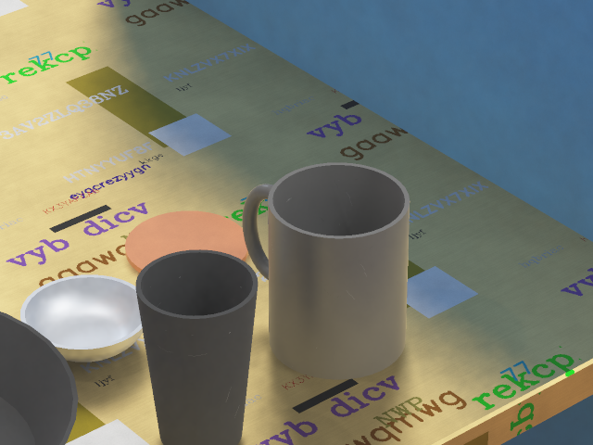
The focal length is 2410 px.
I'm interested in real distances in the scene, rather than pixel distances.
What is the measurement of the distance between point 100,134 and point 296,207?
0.921 feet

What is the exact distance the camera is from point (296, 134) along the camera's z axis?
1.782m

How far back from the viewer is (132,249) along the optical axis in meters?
1.646

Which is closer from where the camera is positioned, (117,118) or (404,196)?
(404,196)

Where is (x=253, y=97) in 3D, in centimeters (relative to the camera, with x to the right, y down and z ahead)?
(-3.3, -9.5, 182.8)

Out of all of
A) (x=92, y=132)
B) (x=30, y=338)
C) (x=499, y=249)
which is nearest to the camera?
(x=30, y=338)

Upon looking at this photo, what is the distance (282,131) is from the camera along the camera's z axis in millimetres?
1787

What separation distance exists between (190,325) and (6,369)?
16.6 centimetres

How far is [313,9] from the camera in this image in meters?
1.824

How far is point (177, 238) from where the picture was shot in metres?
1.658

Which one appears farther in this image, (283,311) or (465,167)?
(465,167)

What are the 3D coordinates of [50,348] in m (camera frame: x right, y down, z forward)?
(-0.151, 0.077, 1.481)

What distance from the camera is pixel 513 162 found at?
1.699 m

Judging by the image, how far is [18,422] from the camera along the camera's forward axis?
1.485 meters

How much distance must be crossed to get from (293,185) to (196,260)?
113 mm

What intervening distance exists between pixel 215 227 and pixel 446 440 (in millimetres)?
274

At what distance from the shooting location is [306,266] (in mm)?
1488
